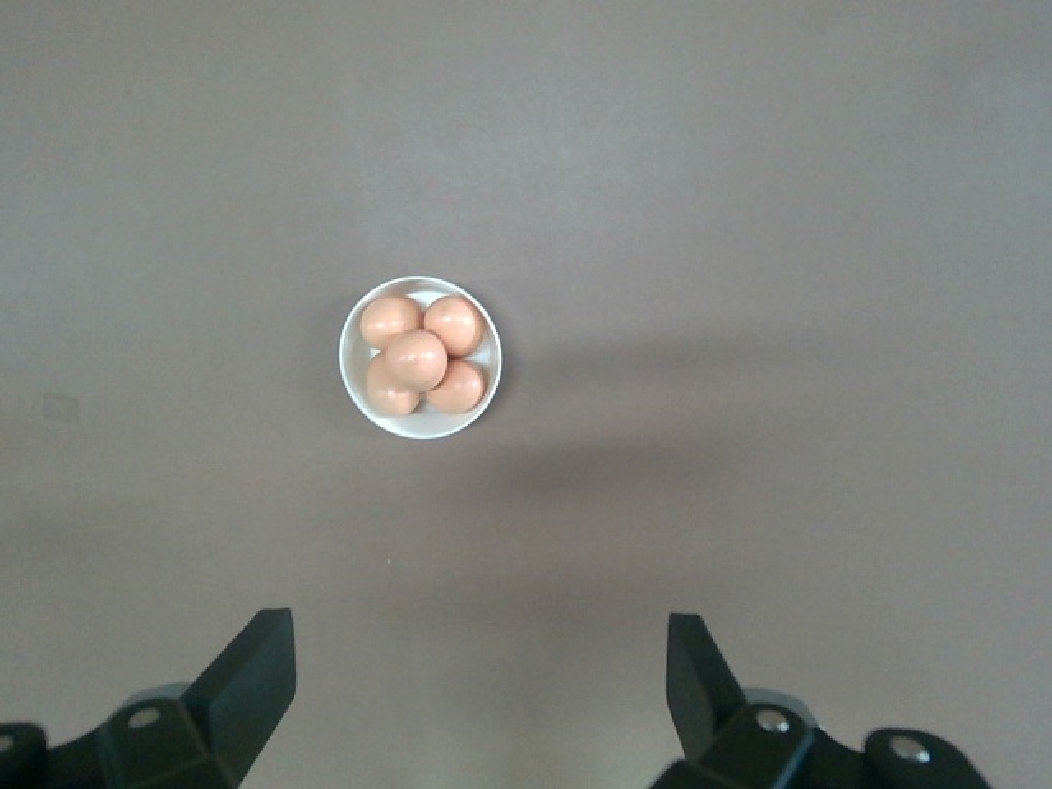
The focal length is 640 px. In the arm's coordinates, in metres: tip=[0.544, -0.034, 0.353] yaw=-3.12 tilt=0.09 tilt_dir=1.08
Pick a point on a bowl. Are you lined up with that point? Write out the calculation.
Bowl: at (424, 423)
Where the gripper would land: (531, 386)
Error right in the image ≈ -0.080 m
Error up in the image ≈ -0.022 m
Image right, in the arm's axes = (cos(yaw), sin(yaw)) = (cos(-3.12), sin(-3.12)) = (-1.000, -0.022)
Image up, in the arm's axes = (-sin(yaw), cos(yaw)) = (0.022, -1.000)
Move = error right × image right + error up × image up = -0.080 × (-1.000, -0.022) + (-0.022) × (0.022, -1.000) = (0.080, 0.024) m
Goal = tip + move = (0.544, -0.034) + (0.080, 0.024) = (0.624, -0.010) m
Length of the move = √(0.080² + 0.024²) = 0.084 m
Lined up (within 0.02 m)? 0.084 ≥ 0.02, so no
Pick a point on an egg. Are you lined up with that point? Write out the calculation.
Egg: at (388, 316)
Where the gripper would land: (531, 386)
Error right in the image ≈ -0.101 m
Error up in the image ≈ 0.060 m
Image right, in the arm's axes = (cos(yaw), sin(yaw)) = (cos(-3.12), sin(-3.12)) = (-1.000, -0.022)
Image up, in the arm's axes = (-sin(yaw), cos(yaw)) = (0.022, -1.000)
Move = error right × image right + error up × image up = -0.101 × (-1.000, -0.022) + 0.060 × (0.022, -1.000) = (0.102, -0.058) m
Goal = tip + move = (0.544, -0.034) + (0.102, -0.058) = (0.646, -0.092) m
Length of the move = √(0.102² + (-0.058)²) = 0.117 m
Lined up (within 0.02 m)? 0.117 ≥ 0.02, so no
